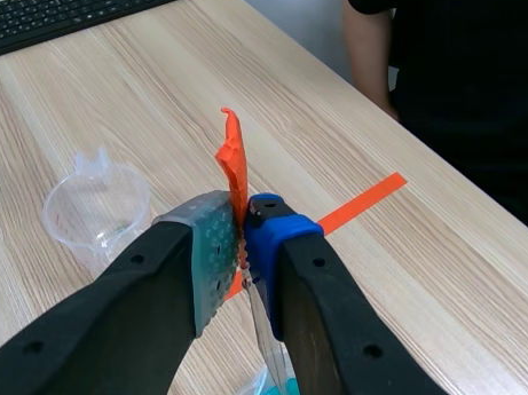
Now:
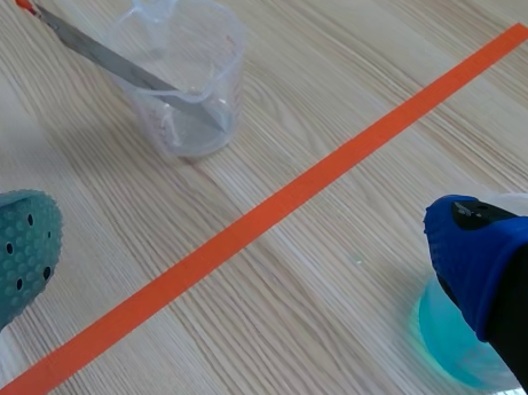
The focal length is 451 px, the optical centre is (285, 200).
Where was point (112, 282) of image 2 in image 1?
hidden
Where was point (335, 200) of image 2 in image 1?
[217, 320]
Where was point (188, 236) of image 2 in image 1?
hidden
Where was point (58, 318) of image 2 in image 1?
out of view
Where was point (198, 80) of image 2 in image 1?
[132, 211]
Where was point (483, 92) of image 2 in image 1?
[354, 232]
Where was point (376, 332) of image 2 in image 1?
out of view
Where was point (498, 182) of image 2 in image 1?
hidden
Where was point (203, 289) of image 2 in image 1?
hidden
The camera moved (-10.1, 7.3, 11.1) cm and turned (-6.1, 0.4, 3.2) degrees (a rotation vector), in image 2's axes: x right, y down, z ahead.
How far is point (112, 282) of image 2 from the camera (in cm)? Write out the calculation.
Same point in image 1: hidden, so can't triangulate
Estimated depth ≈ 30.1 cm
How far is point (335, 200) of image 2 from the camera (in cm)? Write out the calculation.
Same point in image 1: (217, 320)
Lens distortion: small
With the camera's turn undone = (217, 320) rotated by (6.1, -0.4, -3.2) degrees = (221, 274)
Shift in x = 221 - 335 = -114 px
Pixels from centre = 221 - 285 = -64 px
Depth = (focal length · move right - pixels from centre · move ahead) / shift = (451 · (-10.1) - (-64) · 11.1) / (-114) = (-4555.1 - (-710.4)) / (-114) = -3844.7 / (-114) = 33.7 cm
